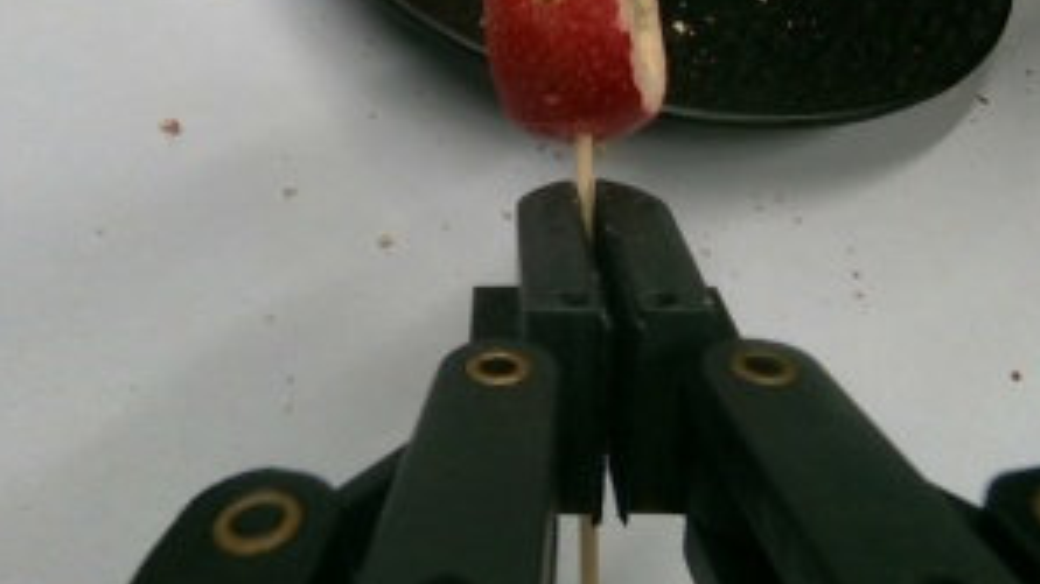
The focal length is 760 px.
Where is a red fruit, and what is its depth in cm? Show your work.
Location: (572, 26)
Edges: (484, 29), (660, 29)
Span in pixels = 660 − 484 = 176 px
Real span ≈ 2.1 cm
Depth = focal length × real span / span in pixels = 760 × 2.1 / 176 = 9.1 cm
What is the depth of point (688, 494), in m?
0.07
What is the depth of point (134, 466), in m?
0.13
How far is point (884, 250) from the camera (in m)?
0.17
